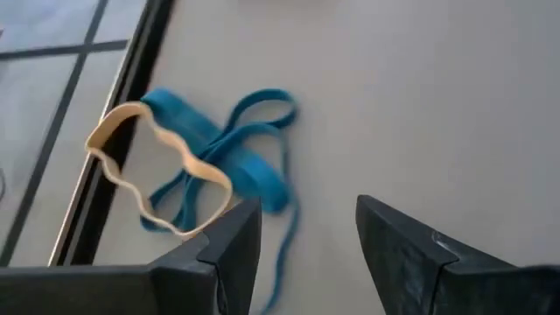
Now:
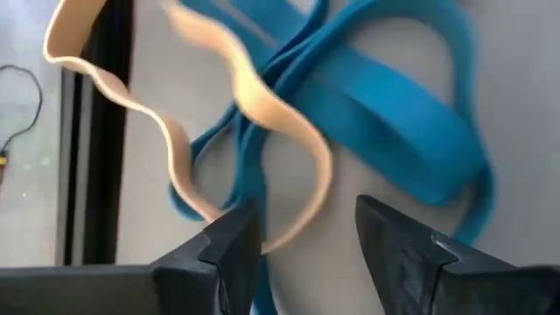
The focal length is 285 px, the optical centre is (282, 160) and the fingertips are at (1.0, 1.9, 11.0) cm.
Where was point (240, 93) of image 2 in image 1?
[186, 163]
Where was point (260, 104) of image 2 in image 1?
[198, 167]
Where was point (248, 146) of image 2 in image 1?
[189, 189]
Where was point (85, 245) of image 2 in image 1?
[74, 256]
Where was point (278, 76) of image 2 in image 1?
[205, 158]
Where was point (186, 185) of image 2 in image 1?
[151, 213]
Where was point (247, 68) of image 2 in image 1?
[188, 154]
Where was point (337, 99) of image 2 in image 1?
[234, 168]
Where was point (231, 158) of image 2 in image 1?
[178, 198]
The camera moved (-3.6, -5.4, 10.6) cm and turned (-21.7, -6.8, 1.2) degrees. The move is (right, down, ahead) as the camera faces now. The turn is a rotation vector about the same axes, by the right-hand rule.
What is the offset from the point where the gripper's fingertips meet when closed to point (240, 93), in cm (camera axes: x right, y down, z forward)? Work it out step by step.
In image 1: (186, 163)
Lens distortion: small
Without the rotation = (186, 163) rotated by (21.7, 6.8, -1.2) degrees = (216, 54)
Disparity in y = 54 − 93 = -39 px
Pixels from centre = 54 − 160 = -106 px
Depth = (focal length × move down − pixels from centre × move ahead) / disparity = (285 × (-5.4) − (-106) × 10.6) / (-39) = (-1539 − (-1123.6)) / (-39) = -415.4 / (-39) = 10.7 cm
Right of the camera = (x − centre x) × depth / focal length = (240 − 282) × 10.7 / 285 = -1.6 cm
Down from the camera = (y − centre y) × depth / focal length = (93 − 160) × 10.7 / 285 = -2.5 cm
Offset = (right, down, depth) − fingertips = (-1.6, -2.5, 10.7) − (1.0, 1.9, 11.0) = (-2.6, -4.4, -0.3) cm
Would the fingertips close on that exact spot? no
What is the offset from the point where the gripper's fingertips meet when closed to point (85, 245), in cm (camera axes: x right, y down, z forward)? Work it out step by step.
In image 1: (74, 256)
Lens distortion: small
Without the rotation = (74, 256) rotated by (21.7, 6.8, -1.2) degrees = (131, 145)
Disparity in y = 145 − 245 = -100 px
Pixels from centre = 145 − 160 = -15 px
Depth = (focal length × move down − pixels from centre × move ahead) / disparity = (285 × (-5.4) − (-15) × 10.6) / (-100) = (-1539 − (-159)) / (-100) = -1380 / (-100) = 13.8 cm
Right of the camera ≈ -9.7 cm
Down from the camera ≈ 4.2 cm
Offset = (right, down, depth) − fingertips = (-9.7, 4.2, 13.8) − (1.0, 1.9, 11.0) = (-10.7, 2.3, 2.8) cm
Would the fingertips close on that exact spot? no
